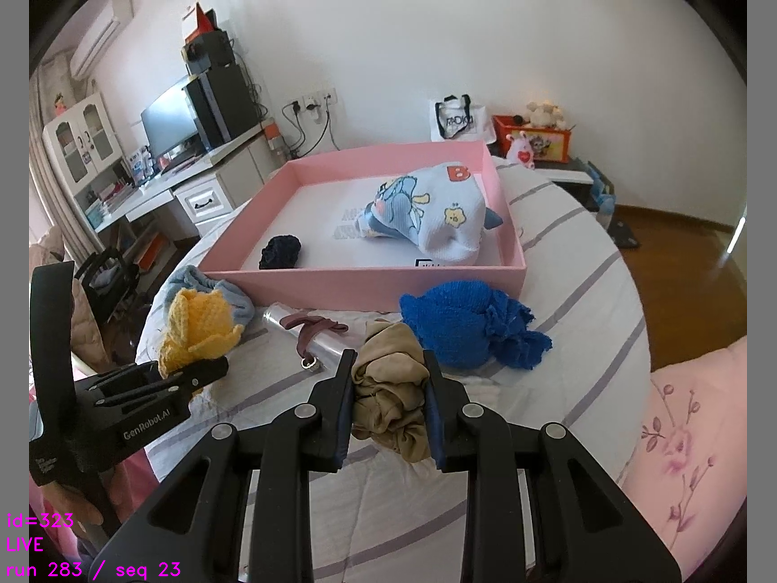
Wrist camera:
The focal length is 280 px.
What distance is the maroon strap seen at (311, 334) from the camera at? 16 cm
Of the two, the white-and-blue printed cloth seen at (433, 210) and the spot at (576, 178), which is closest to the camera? The white-and-blue printed cloth seen at (433, 210)
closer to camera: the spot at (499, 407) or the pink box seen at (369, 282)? The spot at (499, 407)
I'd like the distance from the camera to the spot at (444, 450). 6 cm
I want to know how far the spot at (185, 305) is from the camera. 15 cm
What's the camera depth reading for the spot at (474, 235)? 17 cm
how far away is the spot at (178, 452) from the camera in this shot 14 cm
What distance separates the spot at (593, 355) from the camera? 14 cm
